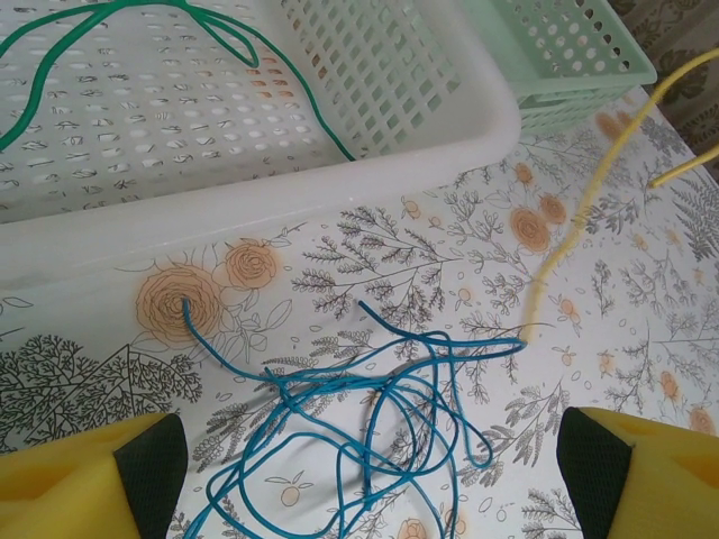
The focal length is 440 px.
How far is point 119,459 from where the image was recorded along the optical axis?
7.2 cm

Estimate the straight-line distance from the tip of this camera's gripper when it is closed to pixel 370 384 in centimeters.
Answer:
14.3

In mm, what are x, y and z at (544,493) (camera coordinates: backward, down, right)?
(-253, 130, 106)

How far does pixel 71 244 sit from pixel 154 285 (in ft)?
0.360

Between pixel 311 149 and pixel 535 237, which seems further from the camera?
pixel 535 237

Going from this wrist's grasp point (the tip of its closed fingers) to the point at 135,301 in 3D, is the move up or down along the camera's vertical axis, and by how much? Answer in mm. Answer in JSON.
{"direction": "up", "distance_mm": 20}

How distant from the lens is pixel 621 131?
47.2 centimetres

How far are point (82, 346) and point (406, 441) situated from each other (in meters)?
0.161

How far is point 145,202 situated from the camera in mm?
117

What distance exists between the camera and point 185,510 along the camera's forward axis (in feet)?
0.590

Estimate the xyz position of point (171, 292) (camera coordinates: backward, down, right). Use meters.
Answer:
(-0.212, 0.011, -0.093)

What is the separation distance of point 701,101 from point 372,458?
61.5cm

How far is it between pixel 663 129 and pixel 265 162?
1.644 feet

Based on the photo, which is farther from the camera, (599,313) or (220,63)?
(599,313)

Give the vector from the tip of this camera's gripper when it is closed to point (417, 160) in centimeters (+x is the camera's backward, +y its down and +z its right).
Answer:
(-7.2, -7.6, 1.9)

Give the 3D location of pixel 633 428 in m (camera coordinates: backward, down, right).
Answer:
(-0.079, 0.029, 0.049)

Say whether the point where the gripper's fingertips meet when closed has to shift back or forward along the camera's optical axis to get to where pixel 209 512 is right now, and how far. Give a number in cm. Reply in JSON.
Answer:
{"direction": "forward", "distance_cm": 8.9}

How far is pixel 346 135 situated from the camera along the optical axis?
278 millimetres

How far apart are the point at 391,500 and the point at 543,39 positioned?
431 mm

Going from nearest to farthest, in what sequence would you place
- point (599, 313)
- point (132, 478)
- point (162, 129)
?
1. point (132, 478)
2. point (162, 129)
3. point (599, 313)

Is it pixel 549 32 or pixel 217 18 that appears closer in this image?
pixel 217 18

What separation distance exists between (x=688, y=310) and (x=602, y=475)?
397 mm

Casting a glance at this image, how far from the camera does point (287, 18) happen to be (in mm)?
297

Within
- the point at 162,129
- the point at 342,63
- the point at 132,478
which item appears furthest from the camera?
the point at 342,63

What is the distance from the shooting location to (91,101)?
0.750ft

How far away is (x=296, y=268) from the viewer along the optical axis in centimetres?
24.5

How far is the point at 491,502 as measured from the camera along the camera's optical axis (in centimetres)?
23.7
